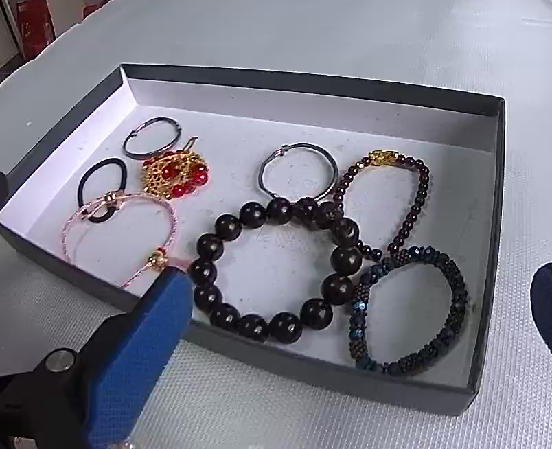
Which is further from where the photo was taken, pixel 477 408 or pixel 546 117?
pixel 546 117

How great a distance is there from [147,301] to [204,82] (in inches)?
9.04

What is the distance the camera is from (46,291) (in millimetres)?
236

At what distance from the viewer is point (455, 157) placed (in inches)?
9.26

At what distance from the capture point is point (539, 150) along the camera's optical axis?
0.746 ft

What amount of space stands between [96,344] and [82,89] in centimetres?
39.1

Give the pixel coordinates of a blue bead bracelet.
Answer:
(410, 313)

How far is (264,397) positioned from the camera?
0.175m

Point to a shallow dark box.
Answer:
[493, 198]

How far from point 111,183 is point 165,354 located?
8.38 inches

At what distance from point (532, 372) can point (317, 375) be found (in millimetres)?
93

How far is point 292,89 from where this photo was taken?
265 mm

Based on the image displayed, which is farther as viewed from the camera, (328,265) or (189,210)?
(189,210)

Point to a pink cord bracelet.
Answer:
(122,233)

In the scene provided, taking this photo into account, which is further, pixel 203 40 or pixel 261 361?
pixel 203 40

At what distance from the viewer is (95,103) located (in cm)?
30.6

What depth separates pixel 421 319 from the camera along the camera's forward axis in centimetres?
18.0

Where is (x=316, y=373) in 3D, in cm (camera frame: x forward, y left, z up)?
(15.2, -1.3, -5.6)

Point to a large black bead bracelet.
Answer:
(281, 272)

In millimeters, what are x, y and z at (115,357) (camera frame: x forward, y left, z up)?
(79, 33, -28)

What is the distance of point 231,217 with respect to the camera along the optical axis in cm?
22.3
